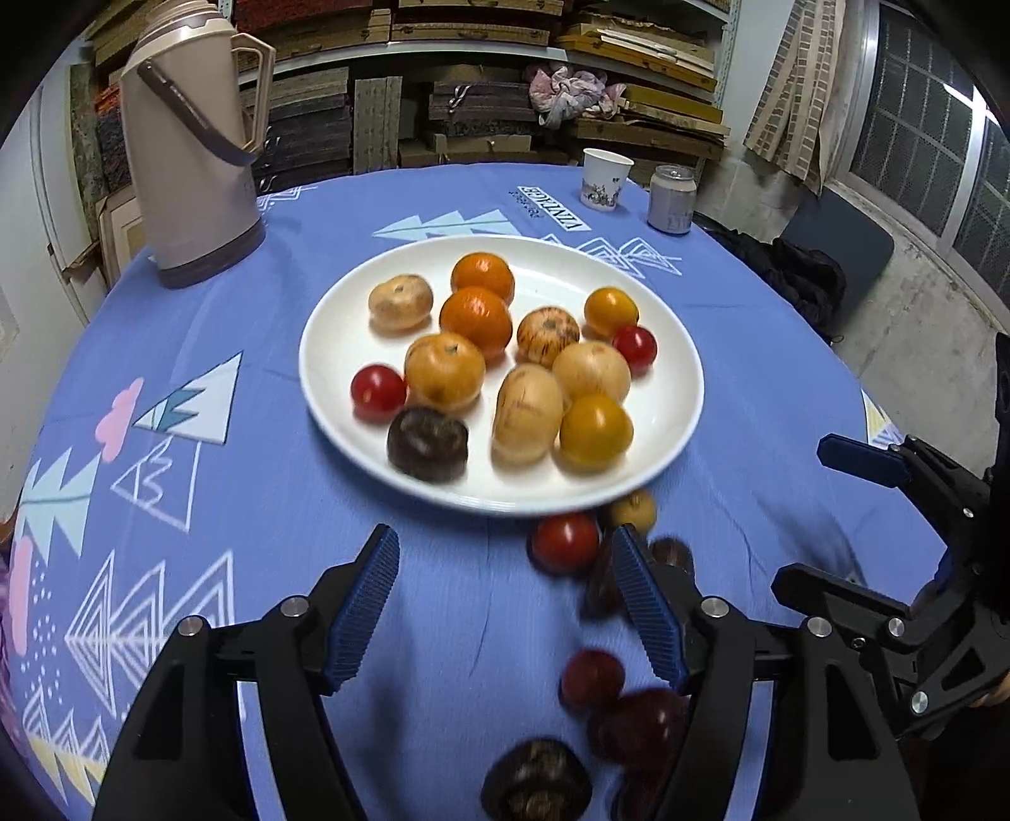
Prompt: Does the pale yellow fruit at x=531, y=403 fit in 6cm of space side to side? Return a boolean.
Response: true

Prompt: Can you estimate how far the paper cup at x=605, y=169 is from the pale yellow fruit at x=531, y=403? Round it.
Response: approximately 44cm

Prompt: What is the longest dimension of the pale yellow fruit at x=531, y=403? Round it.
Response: approximately 5cm

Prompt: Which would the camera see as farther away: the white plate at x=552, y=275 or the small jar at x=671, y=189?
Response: the small jar

